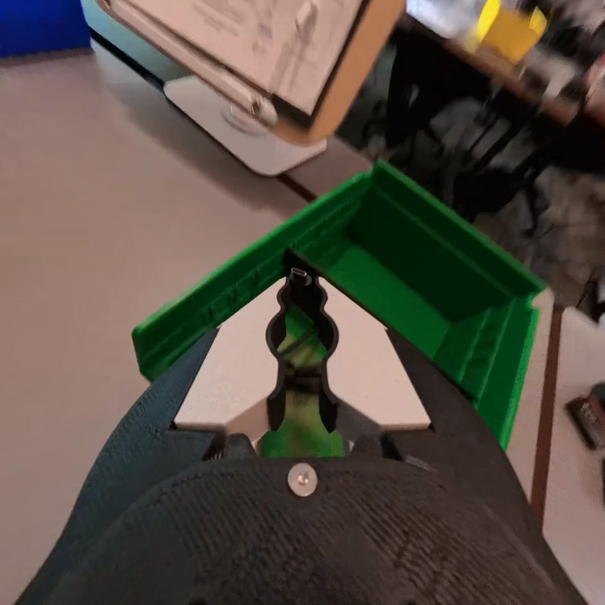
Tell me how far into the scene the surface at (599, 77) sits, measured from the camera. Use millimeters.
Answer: 1092 millimeters
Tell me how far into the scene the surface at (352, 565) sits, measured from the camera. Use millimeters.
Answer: 40 millimeters
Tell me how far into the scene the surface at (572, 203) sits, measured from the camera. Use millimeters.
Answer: 2270 millimeters
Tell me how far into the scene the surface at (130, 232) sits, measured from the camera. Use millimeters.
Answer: 270 millimeters
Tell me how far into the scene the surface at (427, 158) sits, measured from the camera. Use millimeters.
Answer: 1890 millimeters
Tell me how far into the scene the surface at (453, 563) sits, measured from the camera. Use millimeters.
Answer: 40 millimeters
